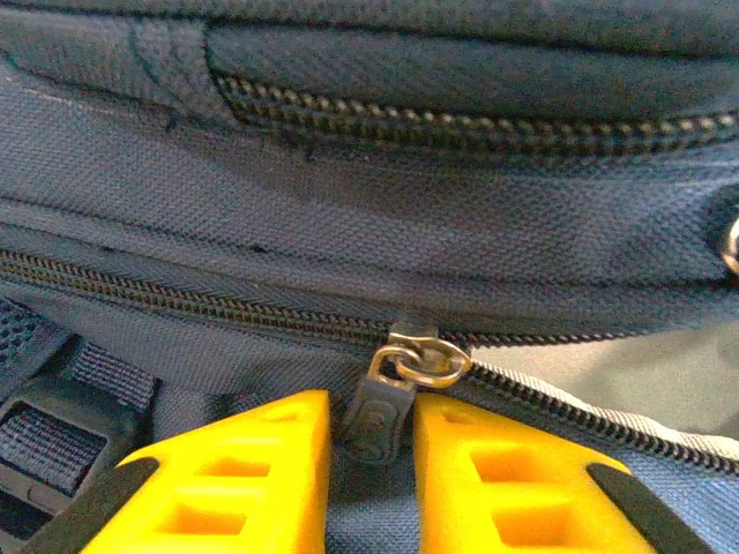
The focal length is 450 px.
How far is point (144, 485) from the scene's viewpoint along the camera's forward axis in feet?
0.19

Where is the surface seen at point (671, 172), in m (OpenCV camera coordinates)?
(0.041, -0.014, 0.060)

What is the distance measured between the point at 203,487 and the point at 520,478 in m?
0.05

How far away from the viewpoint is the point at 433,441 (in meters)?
0.07

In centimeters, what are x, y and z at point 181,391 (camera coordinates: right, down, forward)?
(-4.5, 2.9, 11.0)

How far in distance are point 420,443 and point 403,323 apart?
0.02m

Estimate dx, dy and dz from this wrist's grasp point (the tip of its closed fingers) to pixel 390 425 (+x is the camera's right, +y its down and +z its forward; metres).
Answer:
(0.004, 0.001, -0.003)

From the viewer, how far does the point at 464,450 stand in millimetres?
68

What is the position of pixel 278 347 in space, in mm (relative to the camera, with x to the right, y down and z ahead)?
(-19, 15, 95)

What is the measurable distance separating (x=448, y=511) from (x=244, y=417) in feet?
0.12

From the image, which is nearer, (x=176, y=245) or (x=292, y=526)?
(x=292, y=526)

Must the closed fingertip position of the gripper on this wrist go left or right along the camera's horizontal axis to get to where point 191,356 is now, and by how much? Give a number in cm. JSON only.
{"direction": "left", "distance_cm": 4.2}

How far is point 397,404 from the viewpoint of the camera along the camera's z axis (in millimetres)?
89

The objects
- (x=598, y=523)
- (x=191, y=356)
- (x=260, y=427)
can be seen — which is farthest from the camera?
(x=191, y=356)

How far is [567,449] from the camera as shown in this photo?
2.66 inches

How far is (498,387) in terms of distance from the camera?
9.2cm

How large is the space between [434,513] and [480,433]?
0.052 ft

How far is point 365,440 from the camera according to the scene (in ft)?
0.31

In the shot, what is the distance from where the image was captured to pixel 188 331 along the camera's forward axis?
10.1 cm

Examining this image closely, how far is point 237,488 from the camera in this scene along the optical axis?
0.06m

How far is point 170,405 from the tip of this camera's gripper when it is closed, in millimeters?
52

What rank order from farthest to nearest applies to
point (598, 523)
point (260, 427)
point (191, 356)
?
point (191, 356)
point (260, 427)
point (598, 523)

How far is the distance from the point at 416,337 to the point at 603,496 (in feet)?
0.12

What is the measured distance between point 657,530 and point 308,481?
4.4 centimetres

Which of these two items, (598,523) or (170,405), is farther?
(170,405)
